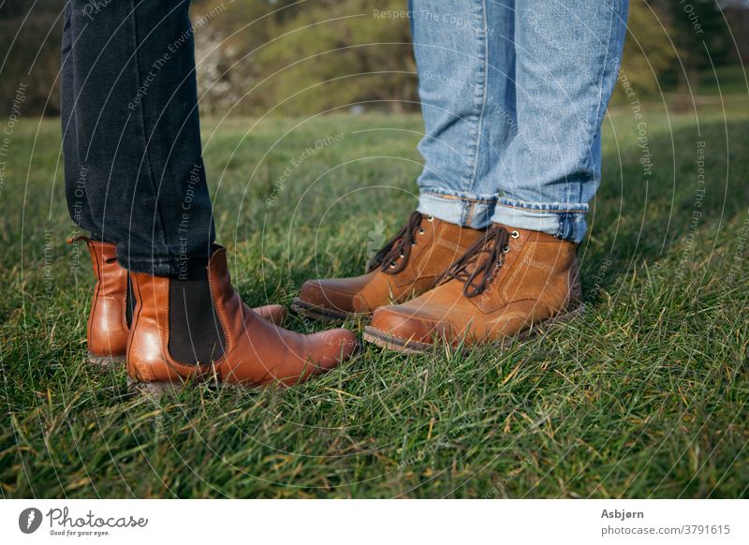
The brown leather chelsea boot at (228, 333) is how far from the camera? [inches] 43.1 inches.
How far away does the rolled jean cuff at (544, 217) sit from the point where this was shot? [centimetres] 124.1 centimetres.
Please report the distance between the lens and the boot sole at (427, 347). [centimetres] 117.9 centimetres.
